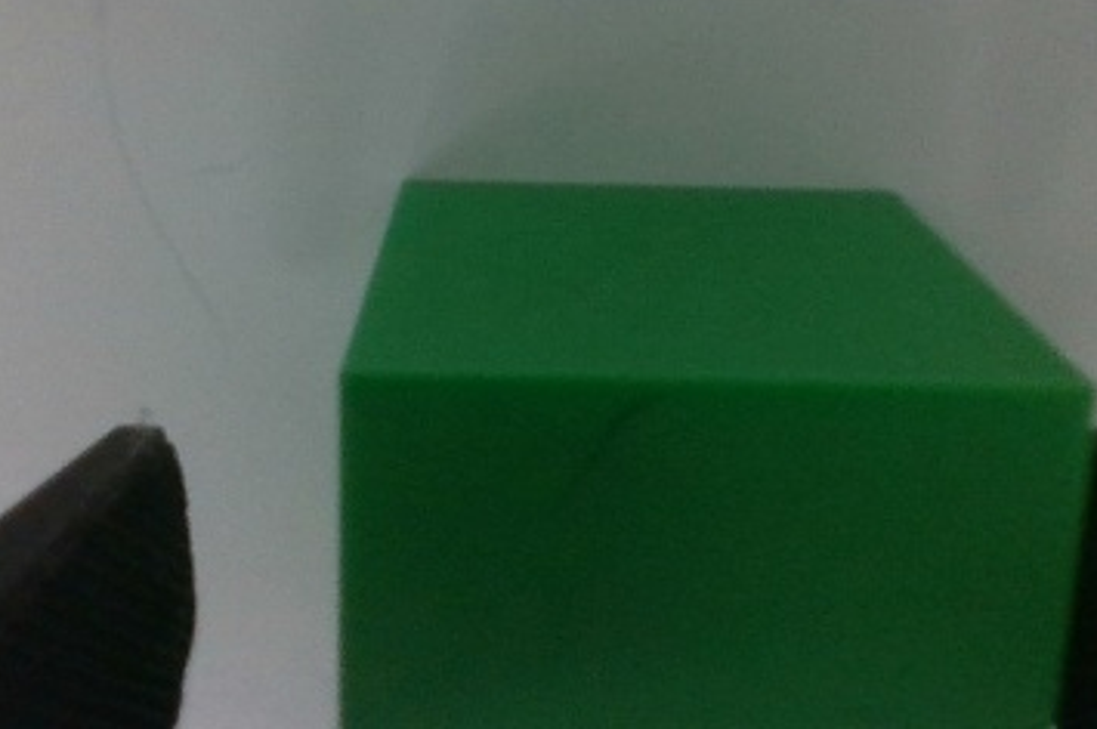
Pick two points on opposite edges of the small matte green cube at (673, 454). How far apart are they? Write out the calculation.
Actual size: about 5.2 cm
Edges: (341, 454), (1092, 454)
Size in the image = 1092 - 341 = 751 px
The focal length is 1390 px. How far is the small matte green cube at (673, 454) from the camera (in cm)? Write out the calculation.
Distance = focal length * actual size / size in the image = 1390 * 5.2 / 751 = 9.6 cm
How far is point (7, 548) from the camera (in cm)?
9.5
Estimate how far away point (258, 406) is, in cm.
14.2
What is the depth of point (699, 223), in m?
0.126
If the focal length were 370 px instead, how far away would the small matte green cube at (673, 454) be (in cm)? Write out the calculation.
Distance = focal length * actual size / size in the image = 370 * 5.2 / 751 = 2.6 cm
